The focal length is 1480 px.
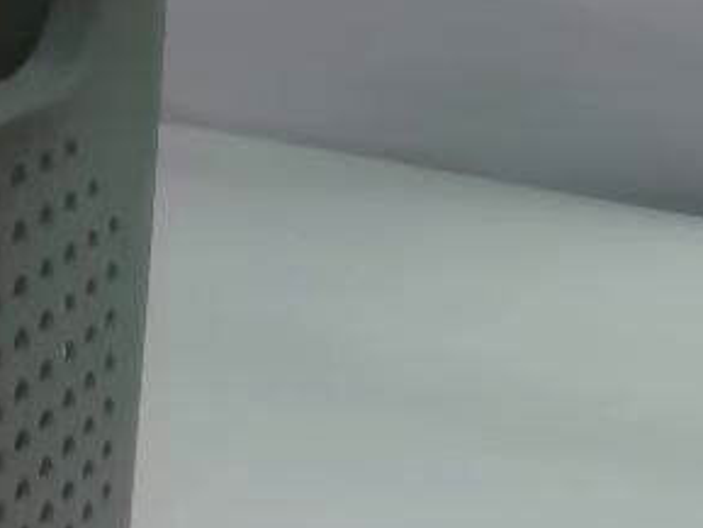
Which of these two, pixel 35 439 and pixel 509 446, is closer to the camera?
pixel 35 439

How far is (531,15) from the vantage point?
32.16 inches

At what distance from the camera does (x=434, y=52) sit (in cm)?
83.4

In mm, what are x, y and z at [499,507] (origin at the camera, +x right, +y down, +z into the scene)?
(46, 76, 458)

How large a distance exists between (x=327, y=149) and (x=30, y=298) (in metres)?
0.59

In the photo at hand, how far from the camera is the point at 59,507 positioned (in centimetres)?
29.7

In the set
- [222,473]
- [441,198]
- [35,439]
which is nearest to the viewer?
[35,439]

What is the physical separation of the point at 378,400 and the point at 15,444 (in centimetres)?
26.2

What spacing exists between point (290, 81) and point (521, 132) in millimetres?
135

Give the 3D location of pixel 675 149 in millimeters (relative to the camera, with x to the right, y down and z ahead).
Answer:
(179, -63, 822)

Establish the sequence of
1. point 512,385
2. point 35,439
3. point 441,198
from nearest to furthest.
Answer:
1. point 35,439
2. point 512,385
3. point 441,198

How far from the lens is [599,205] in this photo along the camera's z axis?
2.586ft

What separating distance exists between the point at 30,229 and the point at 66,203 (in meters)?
0.01

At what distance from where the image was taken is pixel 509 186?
2.661ft

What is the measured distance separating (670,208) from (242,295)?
31.4cm

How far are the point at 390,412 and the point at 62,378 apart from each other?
24.2 cm

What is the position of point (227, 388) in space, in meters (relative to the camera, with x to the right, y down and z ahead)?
(-0.044, 0.044, 0.528)

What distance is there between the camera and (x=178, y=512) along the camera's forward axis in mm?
441

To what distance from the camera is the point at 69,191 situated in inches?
10.99

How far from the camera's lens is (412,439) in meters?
0.50

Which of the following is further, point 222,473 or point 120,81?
point 222,473

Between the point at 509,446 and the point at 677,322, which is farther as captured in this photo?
the point at 677,322

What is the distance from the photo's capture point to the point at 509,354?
0.58 m
